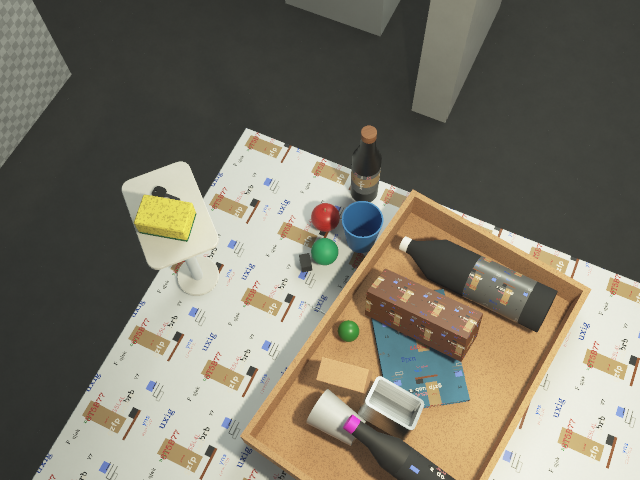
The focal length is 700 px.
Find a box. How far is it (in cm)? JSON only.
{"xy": [423, 314], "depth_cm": 130.1}
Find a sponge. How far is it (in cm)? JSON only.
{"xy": [165, 218], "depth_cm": 114.5}
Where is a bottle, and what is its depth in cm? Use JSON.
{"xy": [482, 281], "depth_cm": 132.9}
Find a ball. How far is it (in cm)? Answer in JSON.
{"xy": [348, 331], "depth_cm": 135.5}
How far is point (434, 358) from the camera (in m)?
1.36
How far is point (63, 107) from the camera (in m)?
2.75
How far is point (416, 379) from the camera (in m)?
1.34
